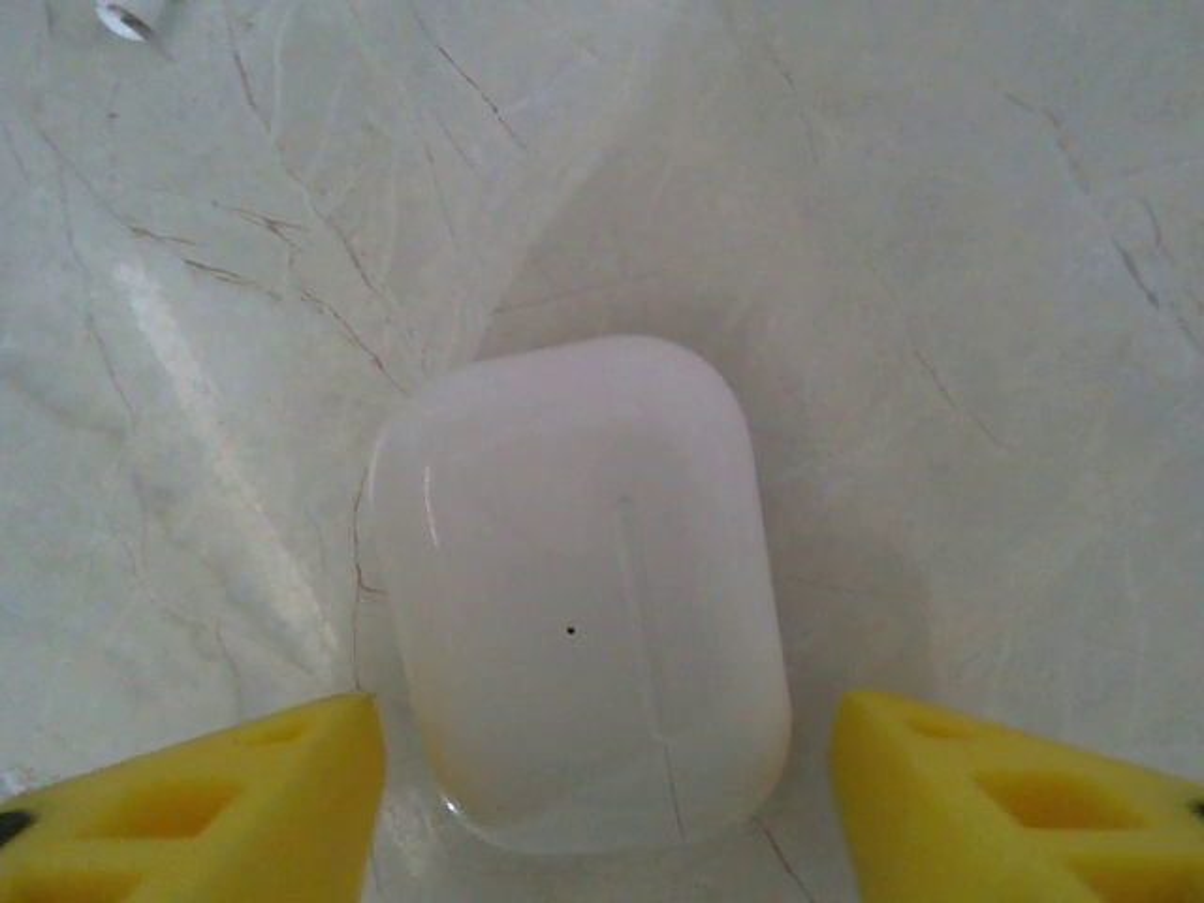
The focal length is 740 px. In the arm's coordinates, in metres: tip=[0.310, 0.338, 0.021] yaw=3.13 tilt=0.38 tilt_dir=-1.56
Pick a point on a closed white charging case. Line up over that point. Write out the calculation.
Closed white charging case: pixel (574, 593)
Where the gripper would land: (605, 732)
Error right in the image ≈ -0.003 m
Error up in the image ≈ 0.021 m
Image right, in the arm's axes = (cos(yaw), sin(yaw)) = (cos(3.13), sin(3.13)) = (-1.000, 0.012)
Image up, in the arm's axes = (-sin(yaw), cos(yaw)) = (-0.012, -1.000)
Move = error right · image right + error up · image up = -0.003 · (-1.000, 0.012) + 0.021 · (-0.012, -1.000) = (0.003, -0.021) m
Target = tip + move = (0.310, 0.338) + (0.003, -0.021) = (0.313, 0.317) m
Distance to move = √(0.003² + (-0.021)²) = 0.021 m
Lined up before the move (within 0.02 m)? 0.021 ≥ 0.02, so no
